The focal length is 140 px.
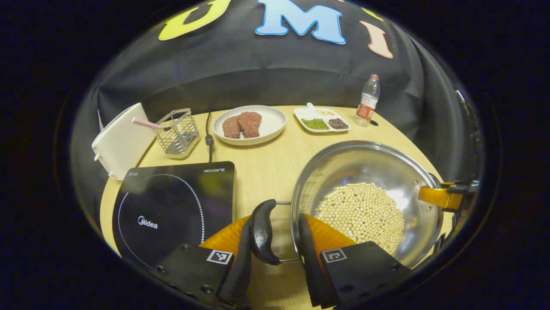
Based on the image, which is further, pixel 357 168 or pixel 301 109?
pixel 301 109

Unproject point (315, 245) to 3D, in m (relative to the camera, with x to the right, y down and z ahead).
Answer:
(0.029, 0.072, 0.077)

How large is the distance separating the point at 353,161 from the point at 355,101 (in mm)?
524

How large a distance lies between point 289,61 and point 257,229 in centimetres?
56.2

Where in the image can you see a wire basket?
(178, 133)

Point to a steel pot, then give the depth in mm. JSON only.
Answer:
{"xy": [343, 165], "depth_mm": 216}

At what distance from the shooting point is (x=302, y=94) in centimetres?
50.8

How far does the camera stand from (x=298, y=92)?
19.77 inches

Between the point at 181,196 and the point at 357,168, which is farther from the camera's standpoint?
the point at 357,168

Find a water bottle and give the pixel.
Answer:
(367, 101)

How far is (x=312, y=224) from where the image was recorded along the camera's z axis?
10.9cm

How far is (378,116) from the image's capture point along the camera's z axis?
53.3 centimetres

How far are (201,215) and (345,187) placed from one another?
23.9 cm

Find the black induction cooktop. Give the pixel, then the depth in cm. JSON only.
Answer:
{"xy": [172, 206], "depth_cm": 14.9}

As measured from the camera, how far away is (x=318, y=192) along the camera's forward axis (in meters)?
0.200

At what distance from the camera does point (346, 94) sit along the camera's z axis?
0.515 metres

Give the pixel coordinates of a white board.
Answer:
(122, 144)

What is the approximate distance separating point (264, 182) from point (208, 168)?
10.8 centimetres

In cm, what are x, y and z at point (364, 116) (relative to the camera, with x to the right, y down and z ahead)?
(32.5, -17.2, 40.6)

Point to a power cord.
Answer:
(208, 137)

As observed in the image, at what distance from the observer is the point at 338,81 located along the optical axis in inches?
18.29

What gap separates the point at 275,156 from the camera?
0.315m

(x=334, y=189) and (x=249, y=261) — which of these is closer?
(x=249, y=261)
